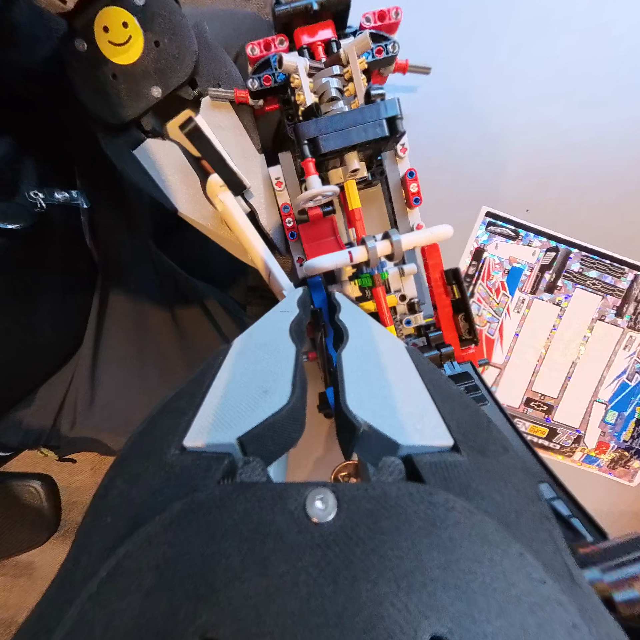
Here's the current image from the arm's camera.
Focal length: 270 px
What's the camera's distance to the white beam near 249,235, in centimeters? Roughly 14.7 centimeters from the viewpoint.
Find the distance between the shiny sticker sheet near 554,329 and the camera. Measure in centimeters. About 20.2 centimeters.
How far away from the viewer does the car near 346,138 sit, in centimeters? About 13.5 centimeters from the camera.
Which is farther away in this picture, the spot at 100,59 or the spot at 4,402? The spot at 4,402.
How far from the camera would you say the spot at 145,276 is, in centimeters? 32.0 centimeters, roughly.
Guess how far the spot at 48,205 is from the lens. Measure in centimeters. The spot at 48,205 sits about 23.0 centimeters away.
